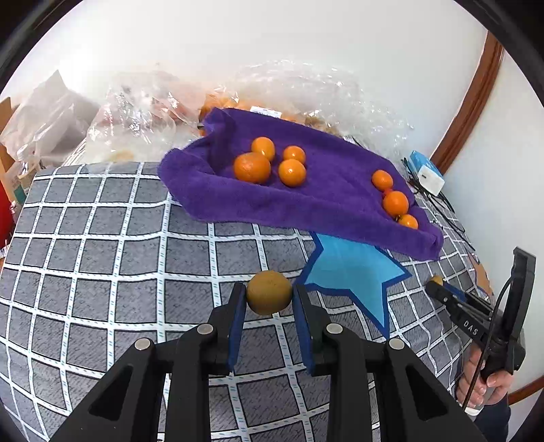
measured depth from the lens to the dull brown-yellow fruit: 109 mm.
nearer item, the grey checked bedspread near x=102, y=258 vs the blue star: The grey checked bedspread.
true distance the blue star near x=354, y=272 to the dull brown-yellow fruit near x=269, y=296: 126 mm.
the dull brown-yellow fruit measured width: 26 mm.
